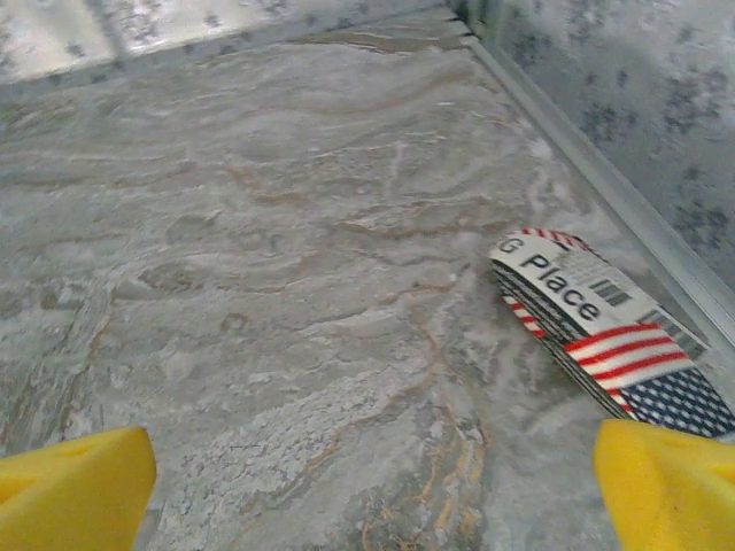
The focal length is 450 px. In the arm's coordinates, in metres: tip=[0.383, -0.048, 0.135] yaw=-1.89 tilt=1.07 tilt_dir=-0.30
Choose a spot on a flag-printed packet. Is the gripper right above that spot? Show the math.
Flag-printed packet: at (614, 344)
Going straight down, the gripper lands at: (387, 521)
Offset right in the image: about 0.099 m
Offset up in the image: about 0.059 m
Image right, in the arm's axes = (cos(yaw), sin(yaw)) = (cos(-1.89), sin(-1.89)) = (-0.314, -0.949)
Image up, in the arm's axes = (-sin(yaw), cos(yaw)) = (0.949, -0.314)
Move = offset right * image right + offset up * image up = 0.099 * (-0.314, -0.949) + 0.059 * (0.949, -0.314) = (0.025, -0.112) m
New position = tip + move = (0.383, -0.048) + (0.025, -0.112) = (0.408, -0.160) m
Distance to move = sqrt(0.025^2 + (-0.112)^2) = 0.115 m
Lined up (within 0.02 m)? 0.115 >= 0.02, so no
